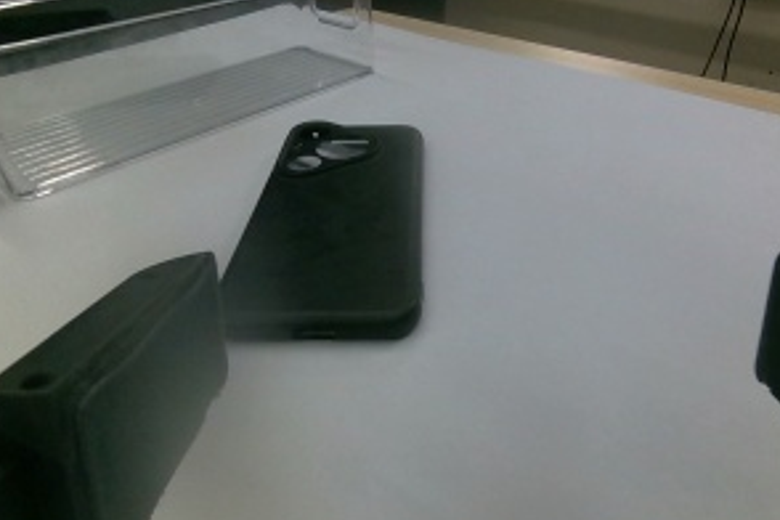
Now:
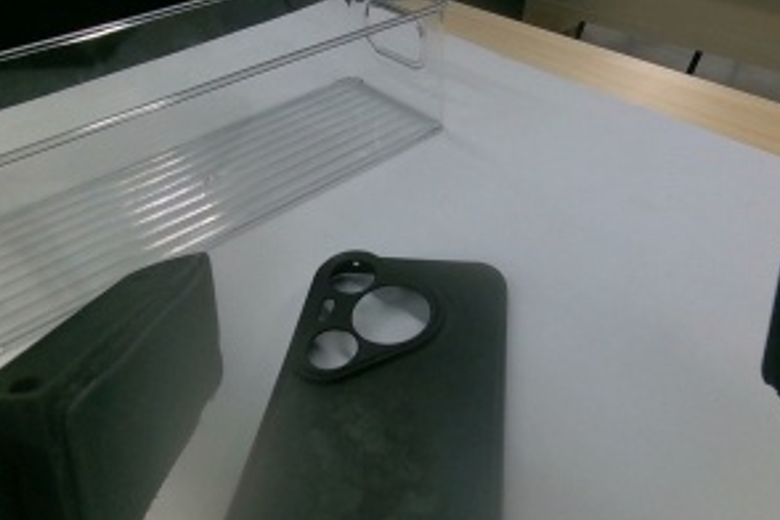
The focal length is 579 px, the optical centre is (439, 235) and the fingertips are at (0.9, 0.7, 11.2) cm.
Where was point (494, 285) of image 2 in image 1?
[414, 133]
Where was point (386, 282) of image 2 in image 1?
[338, 137]
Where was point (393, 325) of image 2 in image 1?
[344, 151]
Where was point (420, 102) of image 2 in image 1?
[355, 55]
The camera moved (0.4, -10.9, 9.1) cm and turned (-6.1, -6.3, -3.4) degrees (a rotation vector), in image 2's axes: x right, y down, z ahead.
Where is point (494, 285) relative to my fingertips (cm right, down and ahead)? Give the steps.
In image 1: (414, 133)
Lens distortion: small
With the camera's turn undone = (414, 133) rotated by (6.1, 6.3, 3.4) degrees = (486, 68)
Disparity in y = 68 - 285 = -217 px
Pixels from centre = 68 - 235 = -167 px
Depth = (focal length * move down - pixels from centre * move ahead) / disparity = (579 * (-10.9) - (-167) * 9.1) / (-217) = (-6311.1 - (-1519.7)) / (-217) = -4791.4 / (-217) = 22.1 cm
Right of the camera = (x - centre x) * depth / focal length = (494 - 439) * 22.1 / 579 = 2.1 cm
Down from the camera = (y - centre y) * depth / focal length = (285 - 235) * 22.1 / 579 = 1.9 cm
From the fingertips = (right, down, depth) - fingertips = (2.1, 1.9, 22.1) - (0.9, 0.7, 11.2) = (1.2, 1.2, 10.9) cm
If I closed now, would that point be between the fingertips? no
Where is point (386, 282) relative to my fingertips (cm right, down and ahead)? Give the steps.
In image 1: (338, 137)
Lens distortion: small
With the camera's turn undone = (338, 137) rotated by (6.1, 6.3, 3.4) degrees = (409, 70)
Disparity in y = 70 - 282 = -212 px
Pixels from centre = 70 - 235 = -165 px
Depth = (focal length * move down - pixels from centre * move ahead) / disparity = (579 * (-10.9) - (-165) * 9.1) / (-212) = (-6311.1 - (-1501.5)) / (-212) = -4809.6 / (-212) = 22.7 cm
Right of the camera = (x - centre x) * depth / focal length = (386 - 439) * 22.7 / 579 = -2.1 cm
Down from the camera = (y - centre y) * depth / focal length = (282 - 235) * 22.7 / 579 = 1.8 cm
From the fingertips = (right, down, depth) - fingertips = (-2.1, 1.8, 22.7) - (0.9, 0.7, 11.2) = (-3.0, 1.1, 11.5) cm
If I closed now, would that point be between the fingertips? no
